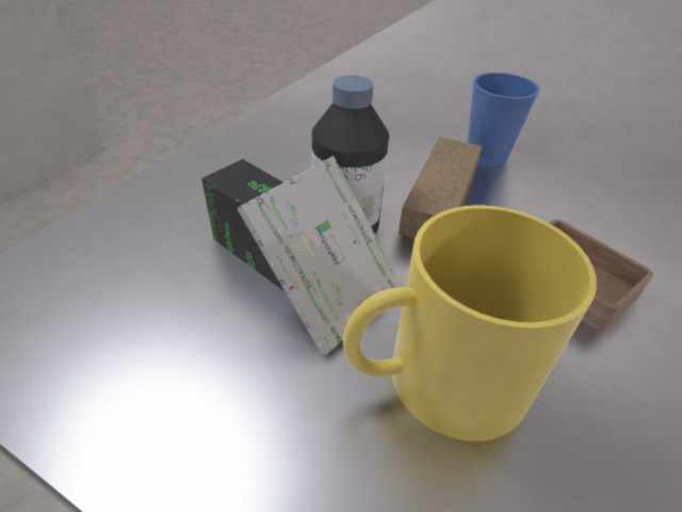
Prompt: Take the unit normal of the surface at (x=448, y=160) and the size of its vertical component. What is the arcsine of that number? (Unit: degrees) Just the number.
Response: 90

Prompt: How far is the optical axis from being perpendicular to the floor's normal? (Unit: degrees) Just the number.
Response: 42

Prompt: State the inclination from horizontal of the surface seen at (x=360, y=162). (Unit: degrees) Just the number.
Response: 90

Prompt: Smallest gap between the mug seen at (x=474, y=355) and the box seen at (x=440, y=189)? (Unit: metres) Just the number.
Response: 0.084

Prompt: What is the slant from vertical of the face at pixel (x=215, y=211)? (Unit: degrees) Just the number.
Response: 0

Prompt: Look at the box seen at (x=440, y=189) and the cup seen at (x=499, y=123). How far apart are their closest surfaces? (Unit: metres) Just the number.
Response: 0.013

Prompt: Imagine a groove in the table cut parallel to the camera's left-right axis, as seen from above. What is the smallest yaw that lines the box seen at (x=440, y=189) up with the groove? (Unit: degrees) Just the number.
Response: 68

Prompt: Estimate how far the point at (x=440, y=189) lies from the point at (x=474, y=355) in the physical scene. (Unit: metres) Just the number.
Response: 0.223

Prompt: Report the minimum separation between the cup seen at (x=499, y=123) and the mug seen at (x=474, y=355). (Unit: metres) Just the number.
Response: 0.224

